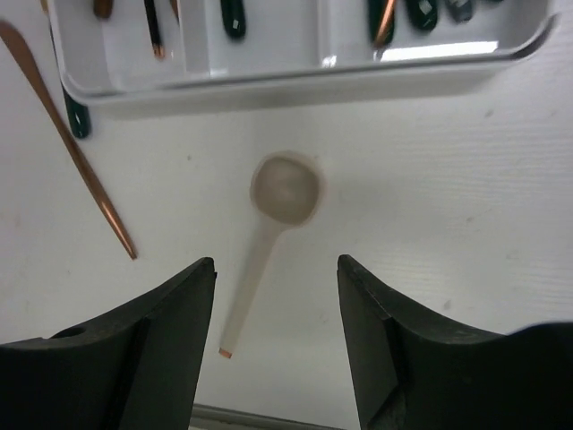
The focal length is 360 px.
The white tray at (301, 42), relative to the gripper: left side or right side?
Answer:
right
How far must you still advance to be level with the white tray at (301, 42)?
Answer:
0.139 m
does the copper utensil at (16, 45) fall within 0.2 m of gripper tips
Answer:
nope
